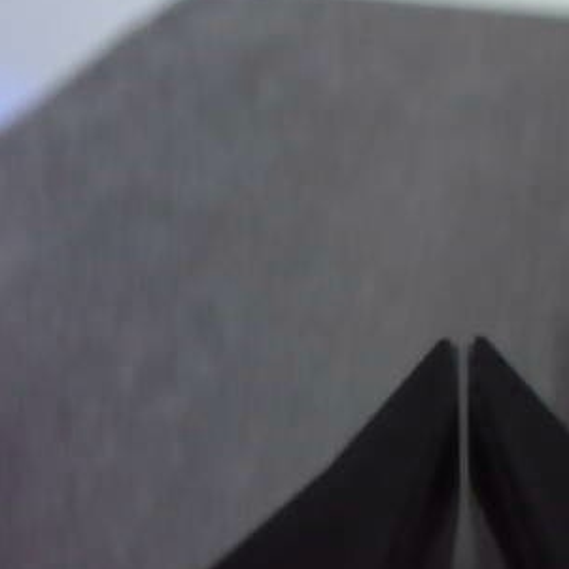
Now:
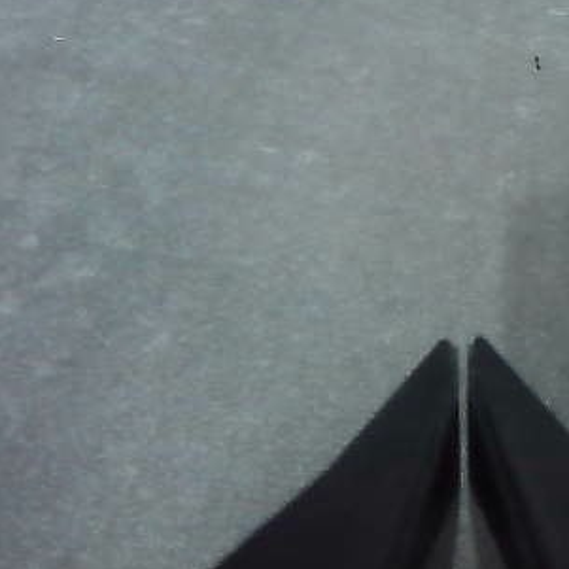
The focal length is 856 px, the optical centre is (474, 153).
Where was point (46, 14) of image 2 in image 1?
[134, 155]
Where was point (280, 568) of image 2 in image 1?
on the gripper
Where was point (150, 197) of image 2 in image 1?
[230, 329]
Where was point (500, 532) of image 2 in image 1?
on the gripper
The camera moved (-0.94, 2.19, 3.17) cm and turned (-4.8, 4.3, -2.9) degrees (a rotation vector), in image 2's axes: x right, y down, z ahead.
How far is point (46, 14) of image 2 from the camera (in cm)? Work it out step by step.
In image 1: (134, 155)
Lens distortion: small
With the camera's turn undone = (134, 155) rotated by (4.8, -4.3, 2.9) degrees = (58, 62)
Parallax in y = 62 - 14 = 48 px
Pixels from centre = 62 - 153 = -91 px
Depth = (focal length × move down - pixels from centre × move ahead) / parallax = (856 × 2.19 - (-91) × 3.17) / 48 = (1874.64 - (-288.47)) / 48 = 2163.11 / 48 = 45.1 cm
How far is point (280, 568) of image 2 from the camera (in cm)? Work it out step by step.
In image 1: it moves with the camera, so can't triangulate
Depth ≈ 7.2 cm
